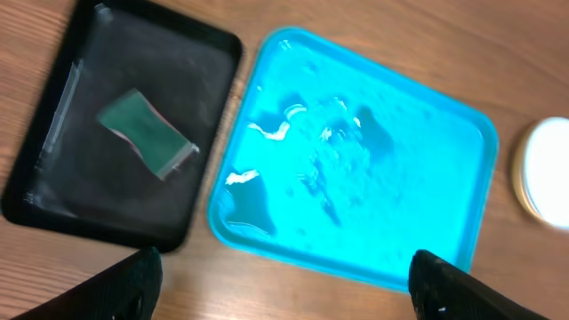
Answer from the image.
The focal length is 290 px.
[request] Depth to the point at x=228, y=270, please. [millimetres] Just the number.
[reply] 375
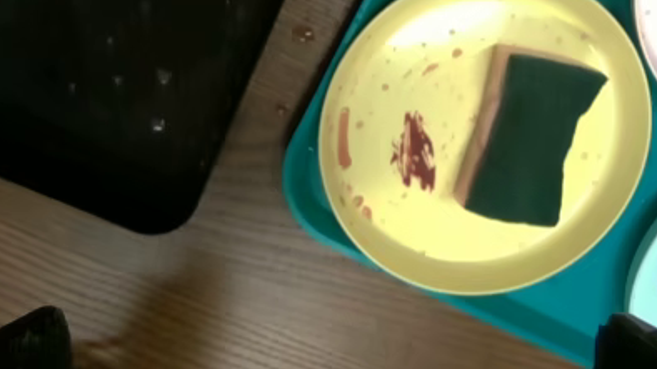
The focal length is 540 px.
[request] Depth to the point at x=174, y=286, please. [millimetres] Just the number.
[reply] 344
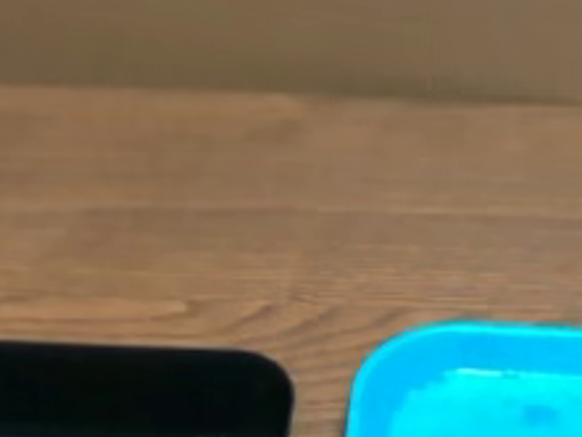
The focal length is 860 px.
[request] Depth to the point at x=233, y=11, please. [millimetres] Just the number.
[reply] 605
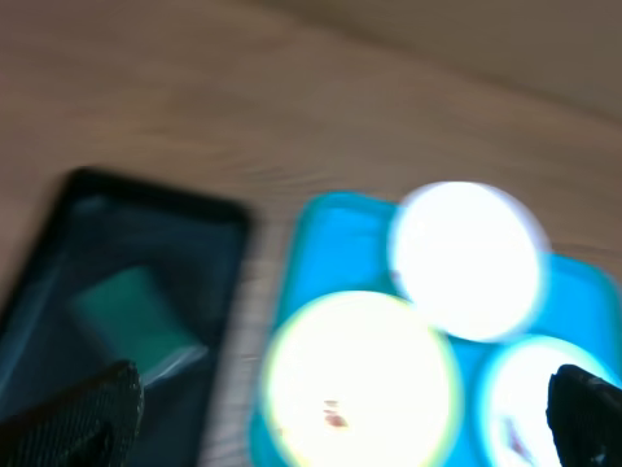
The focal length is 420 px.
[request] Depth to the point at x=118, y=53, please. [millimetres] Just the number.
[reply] 519
